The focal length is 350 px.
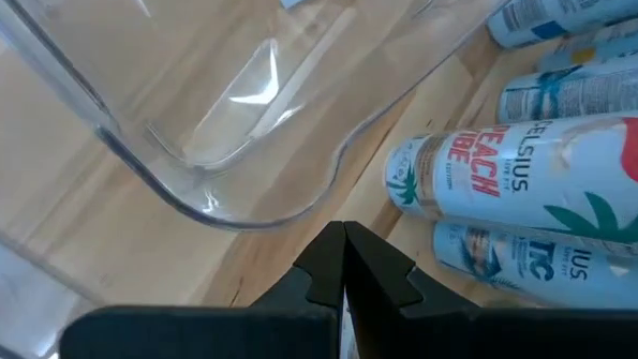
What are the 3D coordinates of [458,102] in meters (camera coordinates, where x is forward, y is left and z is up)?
(0.266, -0.107, 0.059)

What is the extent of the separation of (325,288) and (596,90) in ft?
0.795

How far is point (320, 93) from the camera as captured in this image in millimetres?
214

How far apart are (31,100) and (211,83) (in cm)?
8.0

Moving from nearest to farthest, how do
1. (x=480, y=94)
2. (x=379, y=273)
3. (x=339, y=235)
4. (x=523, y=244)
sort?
(x=379, y=273) < (x=339, y=235) < (x=523, y=244) < (x=480, y=94)

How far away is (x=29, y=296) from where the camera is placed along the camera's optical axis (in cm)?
15.4

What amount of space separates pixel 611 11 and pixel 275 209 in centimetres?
23.5

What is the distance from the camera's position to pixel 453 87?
26.3cm

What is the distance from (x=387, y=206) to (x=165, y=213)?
141 mm

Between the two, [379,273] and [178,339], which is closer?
[178,339]

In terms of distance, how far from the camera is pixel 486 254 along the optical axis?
20.9cm

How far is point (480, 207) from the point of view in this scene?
0.168 m

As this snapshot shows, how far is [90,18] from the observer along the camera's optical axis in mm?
160

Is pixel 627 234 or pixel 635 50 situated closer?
pixel 627 234

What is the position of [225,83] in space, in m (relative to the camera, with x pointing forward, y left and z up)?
(0.189, 0.051, 0.053)

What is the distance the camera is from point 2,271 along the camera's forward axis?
0.491ft

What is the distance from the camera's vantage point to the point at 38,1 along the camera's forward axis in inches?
5.95

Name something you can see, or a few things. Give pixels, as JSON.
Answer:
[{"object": "clear bin", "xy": [202, 191]}]
